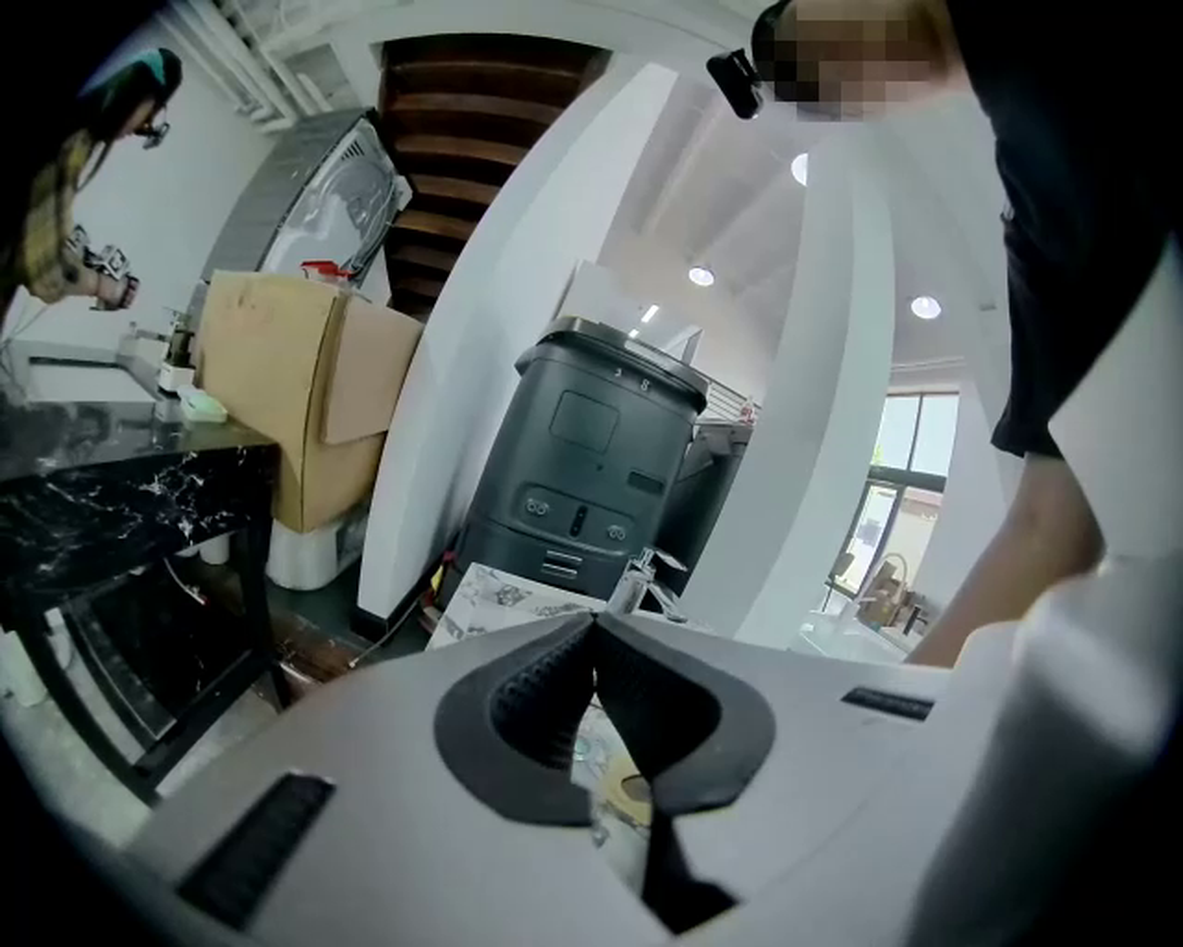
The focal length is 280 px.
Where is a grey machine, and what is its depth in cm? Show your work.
Location: (594, 463)
Opposite edges: (490, 451), (664, 508)
Span in pixels = sqrt((664 - 490)^2 + (508 - 451)^2) = 183 px
Real span ≈ 51.5 cm
Depth = focal length * real span / span in pixels = 280 * 51.5 / 183 = 78.8 cm
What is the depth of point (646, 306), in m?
4.792
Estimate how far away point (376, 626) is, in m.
0.617
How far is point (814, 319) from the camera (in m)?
0.552
